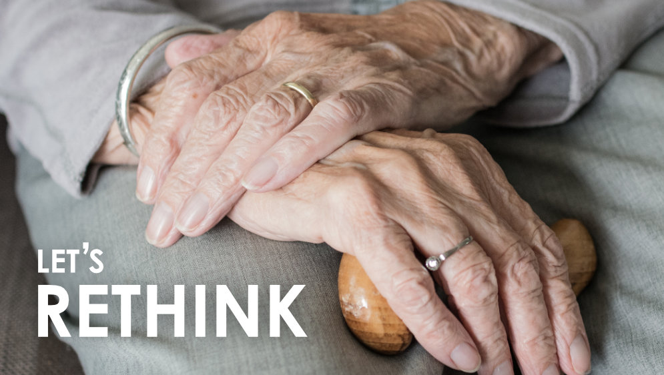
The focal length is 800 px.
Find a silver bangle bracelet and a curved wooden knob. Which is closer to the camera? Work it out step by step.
Silver bangle bracelet: pixel (134, 71), depth ~ 35.7 cm
Curved wooden knob: pixel (392, 327), depth ~ 29.1 cm
Depths: 29.1 < 35.7
Answer: curved wooden knob
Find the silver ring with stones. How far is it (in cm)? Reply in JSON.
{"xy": [446, 255], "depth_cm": 28.5}
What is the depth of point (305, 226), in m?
0.303
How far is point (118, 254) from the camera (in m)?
0.339
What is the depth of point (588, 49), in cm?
39.4
